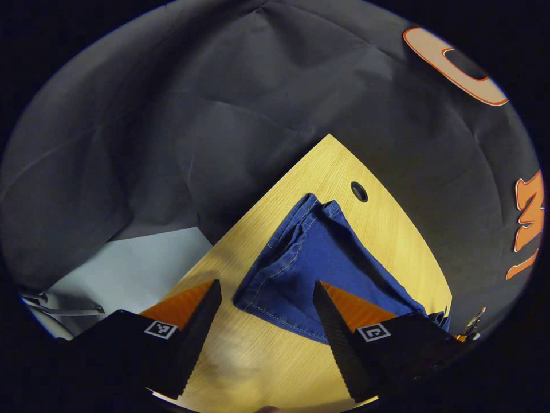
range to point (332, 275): 22.7 cm.
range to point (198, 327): 8.0 cm.
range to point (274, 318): 16.2 cm.
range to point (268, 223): 22.5 cm.
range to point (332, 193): 32.4 cm.
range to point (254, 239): 20.5 cm.
